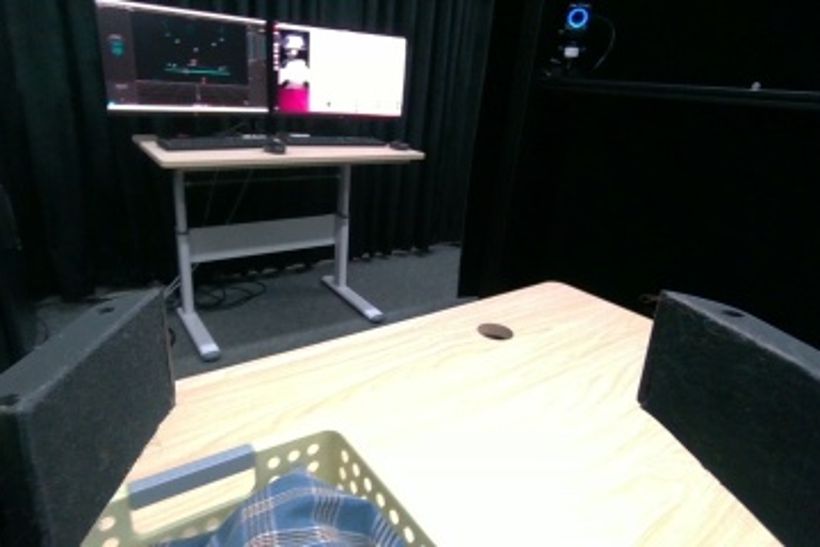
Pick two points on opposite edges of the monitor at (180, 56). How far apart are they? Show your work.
Real size: about 60.2 cm
Edges: (101, 56), (265, 56)
Size in the image = 265 - 101 = 164 px
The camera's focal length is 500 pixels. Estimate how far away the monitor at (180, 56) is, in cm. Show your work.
Distance from the camera = focal length * real size / size in the image = 500 * 60.2 / 164 = 183.5 cm
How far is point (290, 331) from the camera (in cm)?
207.7
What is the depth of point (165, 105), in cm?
180.7
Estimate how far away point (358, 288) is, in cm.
253.9
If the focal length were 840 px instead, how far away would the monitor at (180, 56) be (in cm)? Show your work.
Distance from the camera = focal length * real size / size in the image = 840 * 60.2 / 164 = 308.3 cm
